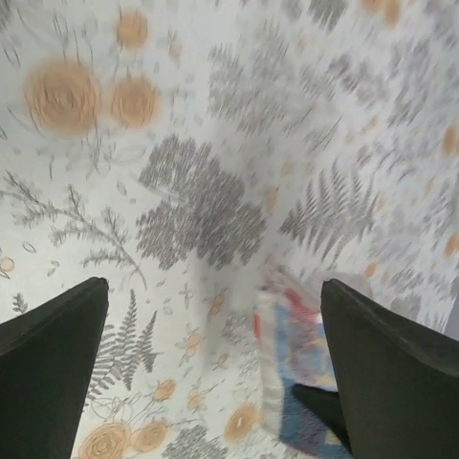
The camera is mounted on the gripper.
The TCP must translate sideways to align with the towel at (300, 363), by 6 cm to the right.
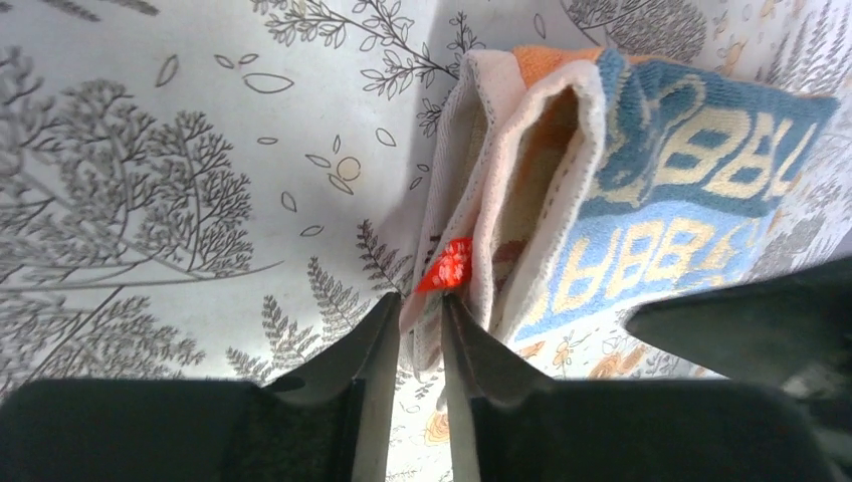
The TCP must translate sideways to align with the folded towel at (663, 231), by 12 cm to the right.
